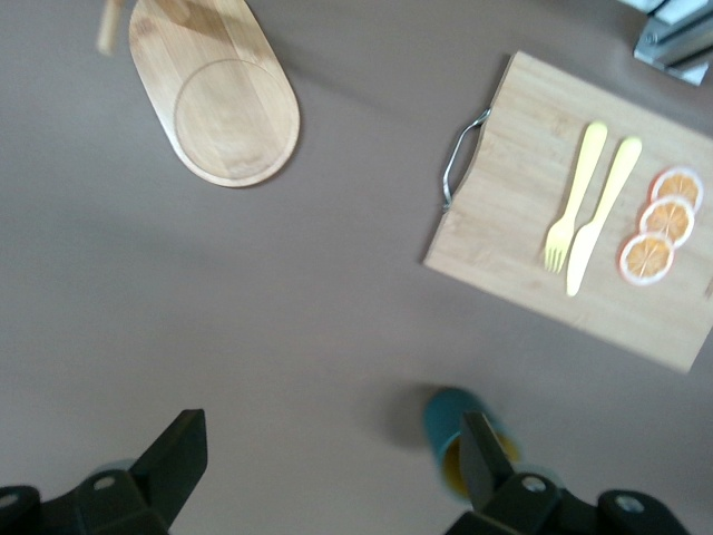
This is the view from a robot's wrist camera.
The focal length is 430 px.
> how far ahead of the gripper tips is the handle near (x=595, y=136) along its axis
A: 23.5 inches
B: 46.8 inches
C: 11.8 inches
C: 11.8 inches
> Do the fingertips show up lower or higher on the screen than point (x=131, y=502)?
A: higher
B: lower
A: higher
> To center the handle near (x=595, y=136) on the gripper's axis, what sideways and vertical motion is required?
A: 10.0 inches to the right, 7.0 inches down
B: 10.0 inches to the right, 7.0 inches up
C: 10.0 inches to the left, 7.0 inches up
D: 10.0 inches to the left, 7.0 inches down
B: 10.0 inches to the right, 7.0 inches up
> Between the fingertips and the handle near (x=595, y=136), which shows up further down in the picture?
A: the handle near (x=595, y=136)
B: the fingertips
B: the fingertips
